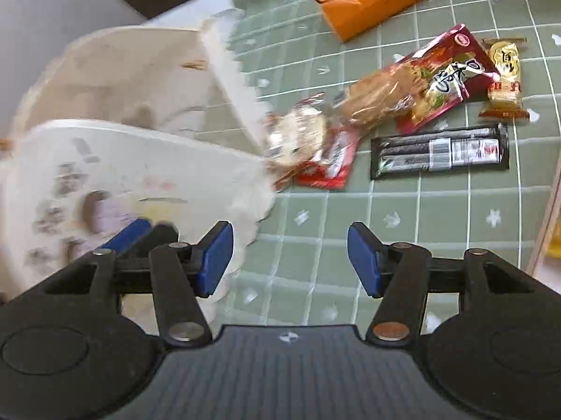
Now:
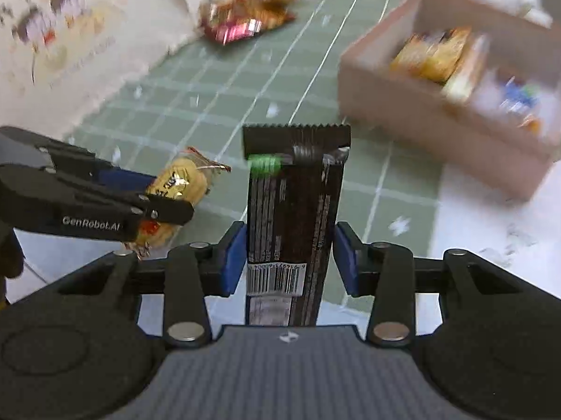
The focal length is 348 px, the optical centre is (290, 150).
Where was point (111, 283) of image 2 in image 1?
on the gripper
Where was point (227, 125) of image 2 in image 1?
hidden
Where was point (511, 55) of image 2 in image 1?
out of view
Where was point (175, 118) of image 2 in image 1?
hidden
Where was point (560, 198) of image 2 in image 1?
out of view
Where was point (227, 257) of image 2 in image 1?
on the gripper
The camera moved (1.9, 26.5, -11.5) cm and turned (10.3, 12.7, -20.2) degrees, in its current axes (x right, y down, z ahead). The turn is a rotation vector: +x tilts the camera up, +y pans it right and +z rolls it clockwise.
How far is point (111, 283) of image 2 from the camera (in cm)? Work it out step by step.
Same point in image 1: it moves with the camera, so can't triangulate
Estimated depth ≈ 6.9 cm
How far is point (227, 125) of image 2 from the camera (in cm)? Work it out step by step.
Same point in image 1: hidden, so can't triangulate
Estimated depth ≈ 35.6 cm
